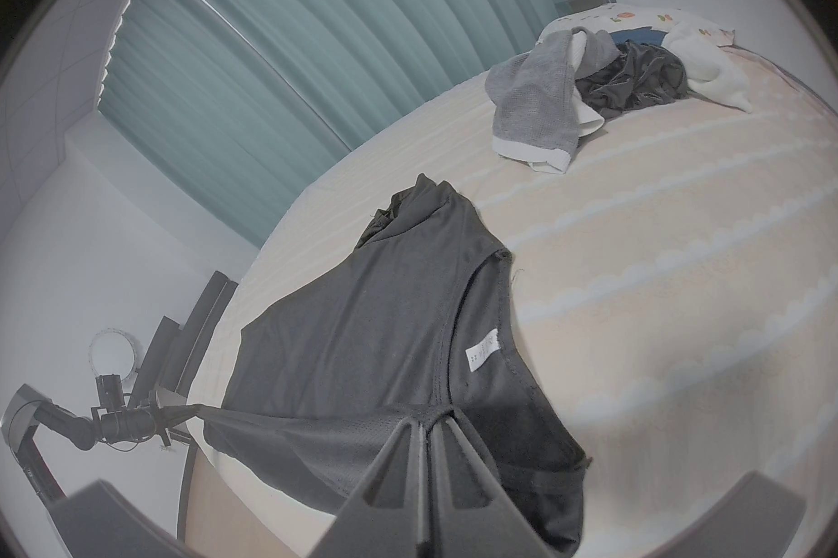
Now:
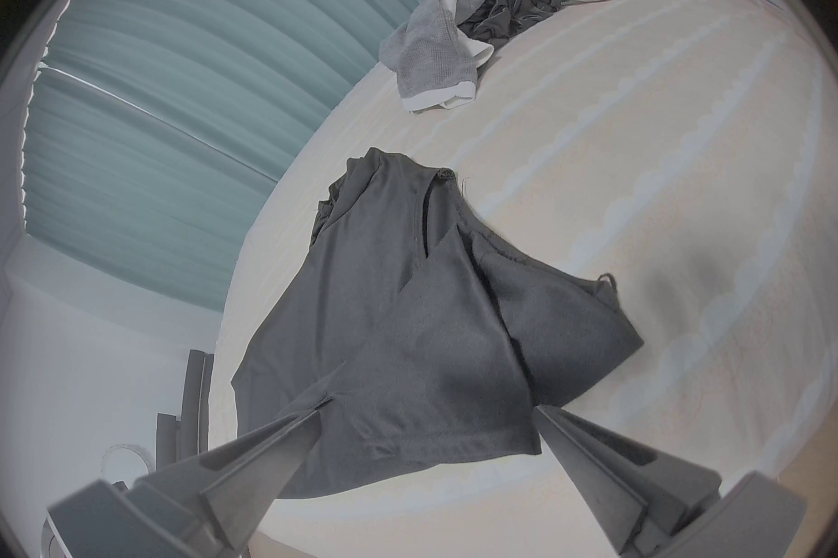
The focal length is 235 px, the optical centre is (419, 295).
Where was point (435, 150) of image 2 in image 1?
[504, 215]
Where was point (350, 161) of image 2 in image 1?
[421, 178]
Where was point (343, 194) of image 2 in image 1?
[403, 213]
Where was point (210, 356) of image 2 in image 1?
[232, 283]
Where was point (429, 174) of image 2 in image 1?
[487, 247]
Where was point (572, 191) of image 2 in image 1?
[610, 344]
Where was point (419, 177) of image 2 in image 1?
[477, 246]
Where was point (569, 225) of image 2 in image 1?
[589, 378]
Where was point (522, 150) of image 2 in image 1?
[587, 267]
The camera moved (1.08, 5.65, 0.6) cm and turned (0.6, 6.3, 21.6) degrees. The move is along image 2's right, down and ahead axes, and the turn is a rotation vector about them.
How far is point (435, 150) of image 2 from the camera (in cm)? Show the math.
In image 1: (504, 215)
Lens distortion: too large to triangulate
Estimated depth ≈ 24.0 cm
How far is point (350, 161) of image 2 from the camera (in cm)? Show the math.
In image 1: (421, 178)
Lens distortion: too large to triangulate
Estimated depth ≈ 35.6 cm
